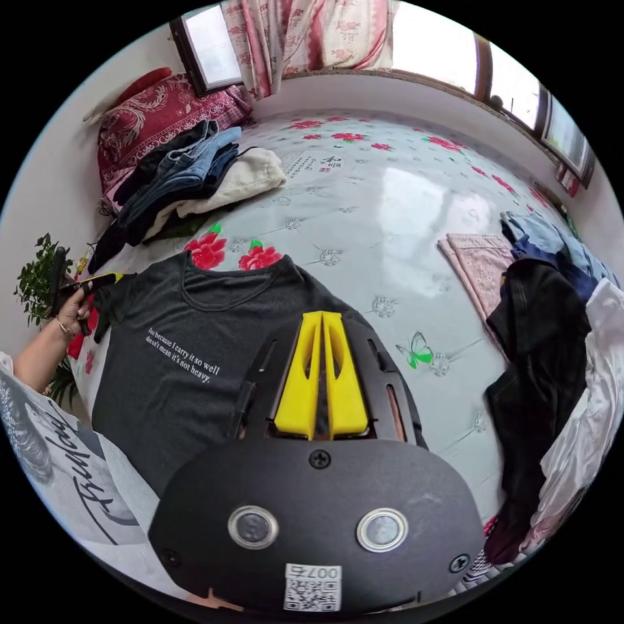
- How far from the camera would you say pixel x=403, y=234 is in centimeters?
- 29.6 cm
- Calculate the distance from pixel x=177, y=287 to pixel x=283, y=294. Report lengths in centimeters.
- 23.6 cm
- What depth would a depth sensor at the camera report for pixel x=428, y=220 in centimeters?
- 30.6 cm
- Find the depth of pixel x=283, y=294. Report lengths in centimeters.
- 27.1 cm
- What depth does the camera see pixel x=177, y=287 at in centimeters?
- 30.9 cm
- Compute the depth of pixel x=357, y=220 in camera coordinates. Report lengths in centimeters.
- 32.0 cm
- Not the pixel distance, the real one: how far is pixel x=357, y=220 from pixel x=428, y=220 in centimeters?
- 15.7 cm
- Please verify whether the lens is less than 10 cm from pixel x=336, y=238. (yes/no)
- No
